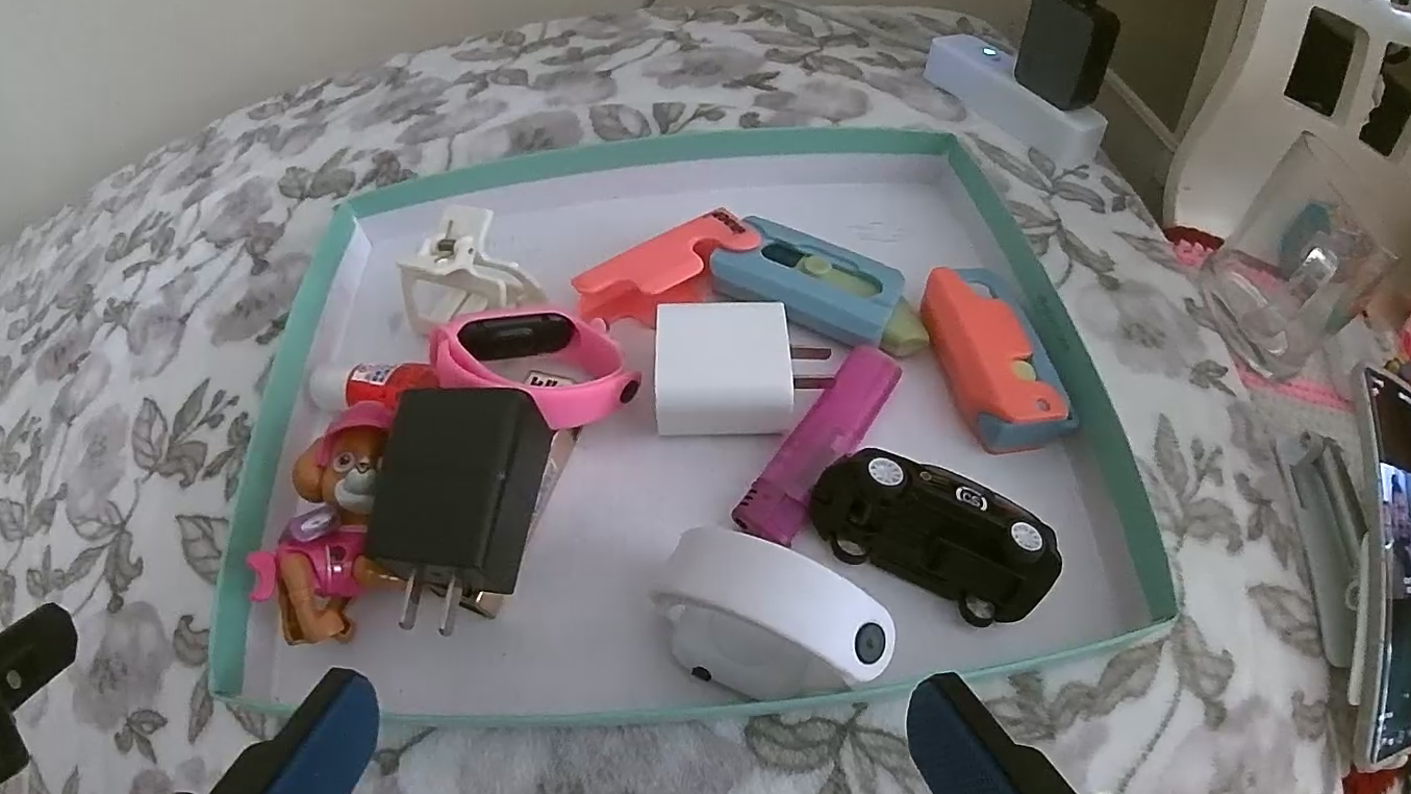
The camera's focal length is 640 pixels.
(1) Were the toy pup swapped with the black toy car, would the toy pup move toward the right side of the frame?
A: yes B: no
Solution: A
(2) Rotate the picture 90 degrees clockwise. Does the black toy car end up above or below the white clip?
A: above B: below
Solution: B
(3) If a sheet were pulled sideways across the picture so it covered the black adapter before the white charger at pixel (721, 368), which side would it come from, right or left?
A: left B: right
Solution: B
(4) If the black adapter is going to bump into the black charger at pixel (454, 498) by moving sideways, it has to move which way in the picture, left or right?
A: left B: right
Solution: A
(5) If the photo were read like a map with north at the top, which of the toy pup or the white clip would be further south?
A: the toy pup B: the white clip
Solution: A
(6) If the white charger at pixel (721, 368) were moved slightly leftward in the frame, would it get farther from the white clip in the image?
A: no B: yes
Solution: A
